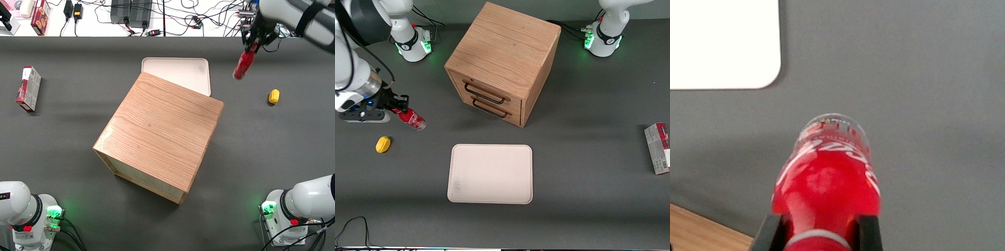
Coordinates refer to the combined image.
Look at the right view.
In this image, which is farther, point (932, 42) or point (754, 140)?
point (754, 140)

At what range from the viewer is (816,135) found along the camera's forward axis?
0.212 m

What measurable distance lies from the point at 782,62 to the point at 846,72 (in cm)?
8.5

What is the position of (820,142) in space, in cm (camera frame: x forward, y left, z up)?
(19.6, 0.8, -0.8)

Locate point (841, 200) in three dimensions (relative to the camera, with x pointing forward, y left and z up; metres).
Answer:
(0.154, -0.002, -0.028)

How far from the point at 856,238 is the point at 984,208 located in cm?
47.7

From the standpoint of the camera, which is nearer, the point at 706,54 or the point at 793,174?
the point at 793,174

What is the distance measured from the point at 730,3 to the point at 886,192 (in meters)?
0.328

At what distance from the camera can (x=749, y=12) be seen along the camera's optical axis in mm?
506

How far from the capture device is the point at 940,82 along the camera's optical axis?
1.724 ft

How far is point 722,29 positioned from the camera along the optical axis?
1.680 ft

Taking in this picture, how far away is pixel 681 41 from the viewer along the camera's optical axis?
0.517m

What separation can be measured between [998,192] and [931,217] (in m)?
0.099

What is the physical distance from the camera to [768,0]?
1.647 ft

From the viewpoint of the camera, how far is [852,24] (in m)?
0.509

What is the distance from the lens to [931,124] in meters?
0.539

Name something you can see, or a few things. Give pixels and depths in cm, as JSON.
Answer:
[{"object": "bottle", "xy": [823, 241], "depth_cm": 12.6}]

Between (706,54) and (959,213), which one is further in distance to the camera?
(959,213)
